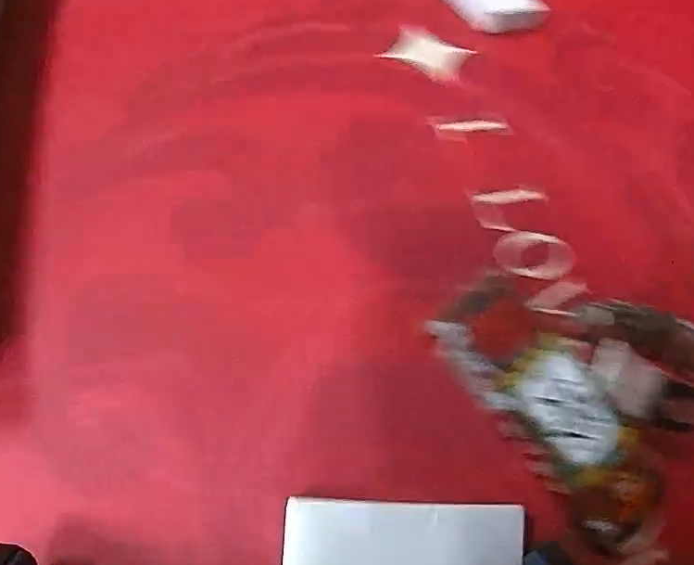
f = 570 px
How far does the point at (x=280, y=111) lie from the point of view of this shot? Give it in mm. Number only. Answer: 154
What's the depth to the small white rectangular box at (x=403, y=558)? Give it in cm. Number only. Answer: 10.6
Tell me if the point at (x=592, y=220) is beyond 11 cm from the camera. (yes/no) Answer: Yes.
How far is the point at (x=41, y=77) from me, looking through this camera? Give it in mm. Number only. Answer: 156
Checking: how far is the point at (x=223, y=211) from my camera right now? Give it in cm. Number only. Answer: 13.9
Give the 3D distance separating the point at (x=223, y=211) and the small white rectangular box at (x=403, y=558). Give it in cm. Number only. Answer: 9.1
